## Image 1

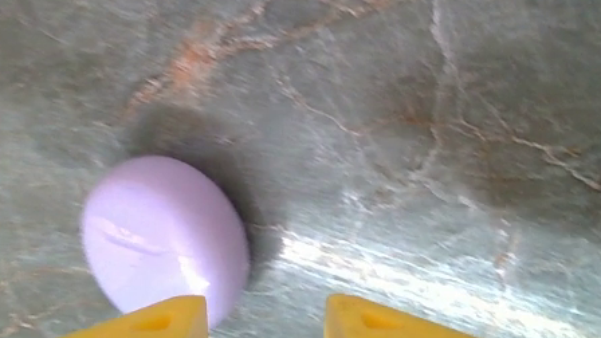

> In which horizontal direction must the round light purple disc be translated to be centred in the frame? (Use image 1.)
right
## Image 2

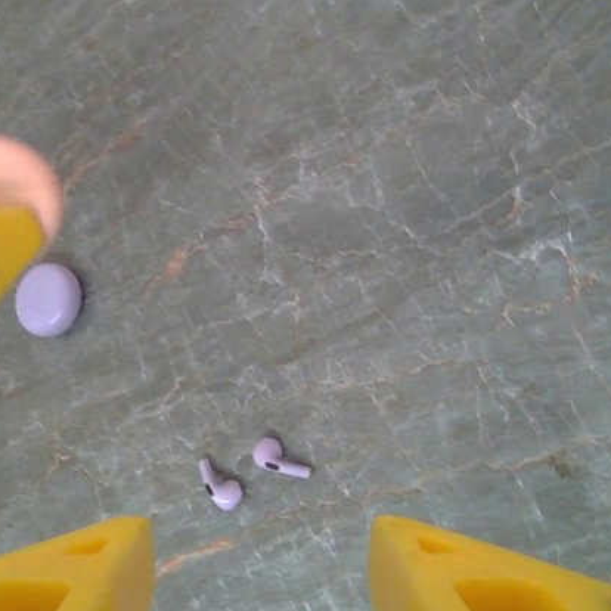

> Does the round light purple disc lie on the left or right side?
left
